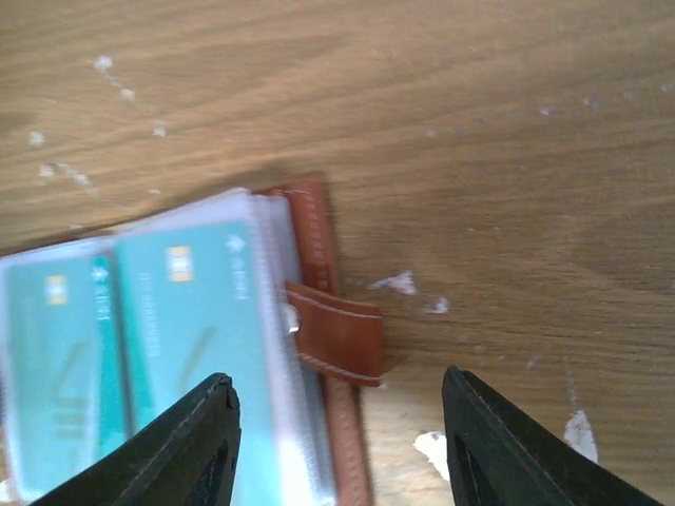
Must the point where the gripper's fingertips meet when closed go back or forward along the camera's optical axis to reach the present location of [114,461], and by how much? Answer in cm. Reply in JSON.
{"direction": "back", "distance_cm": 3.7}

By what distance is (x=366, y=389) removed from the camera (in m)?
0.122

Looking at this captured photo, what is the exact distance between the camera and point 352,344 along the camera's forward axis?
112 mm

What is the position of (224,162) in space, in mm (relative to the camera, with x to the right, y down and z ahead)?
(-39, -31, 138)

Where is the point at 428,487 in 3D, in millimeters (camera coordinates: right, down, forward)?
(25, 66, 116)

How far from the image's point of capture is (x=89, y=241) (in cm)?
14.7

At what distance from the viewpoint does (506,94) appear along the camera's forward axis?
10.8 cm

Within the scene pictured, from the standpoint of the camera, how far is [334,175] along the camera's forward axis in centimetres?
12.5

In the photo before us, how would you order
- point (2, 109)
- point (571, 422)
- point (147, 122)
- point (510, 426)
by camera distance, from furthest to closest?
point (2, 109) → point (147, 122) → point (571, 422) → point (510, 426)

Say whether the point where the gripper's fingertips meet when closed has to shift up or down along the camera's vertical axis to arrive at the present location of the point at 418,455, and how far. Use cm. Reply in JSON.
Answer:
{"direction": "down", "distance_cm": 2.5}

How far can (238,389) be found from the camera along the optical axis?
11.8cm

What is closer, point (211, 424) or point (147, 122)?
point (211, 424)

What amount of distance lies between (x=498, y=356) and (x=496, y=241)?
0.101ft

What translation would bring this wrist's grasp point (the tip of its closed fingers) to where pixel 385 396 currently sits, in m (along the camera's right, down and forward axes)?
(0.013, 0.009, 0.025)

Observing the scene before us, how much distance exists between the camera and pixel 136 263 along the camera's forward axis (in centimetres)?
13.3

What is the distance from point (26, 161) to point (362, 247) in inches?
5.97

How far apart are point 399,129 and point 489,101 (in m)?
0.025

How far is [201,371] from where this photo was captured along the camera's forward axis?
12.3 centimetres

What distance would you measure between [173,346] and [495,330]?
9.5 cm

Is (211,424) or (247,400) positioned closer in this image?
(211,424)

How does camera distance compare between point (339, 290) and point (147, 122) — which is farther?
point (147, 122)

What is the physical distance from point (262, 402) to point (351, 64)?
0.102m

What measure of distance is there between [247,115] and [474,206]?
78mm

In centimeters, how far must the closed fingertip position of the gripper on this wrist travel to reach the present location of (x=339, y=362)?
1.7

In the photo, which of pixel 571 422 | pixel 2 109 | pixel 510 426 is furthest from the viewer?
pixel 2 109

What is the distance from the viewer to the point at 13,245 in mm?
175

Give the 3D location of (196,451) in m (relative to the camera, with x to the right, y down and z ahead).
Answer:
(-0.026, 0.036, 0.075)
